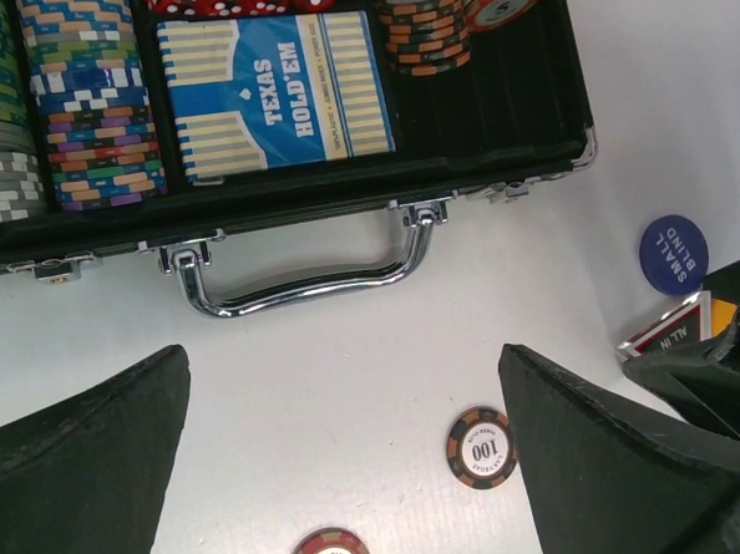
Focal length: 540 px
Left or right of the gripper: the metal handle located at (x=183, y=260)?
Left.

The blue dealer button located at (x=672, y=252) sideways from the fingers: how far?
Right by 189 mm.

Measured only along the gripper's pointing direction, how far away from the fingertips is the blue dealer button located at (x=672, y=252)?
134 mm.

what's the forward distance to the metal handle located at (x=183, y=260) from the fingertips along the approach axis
62 mm.

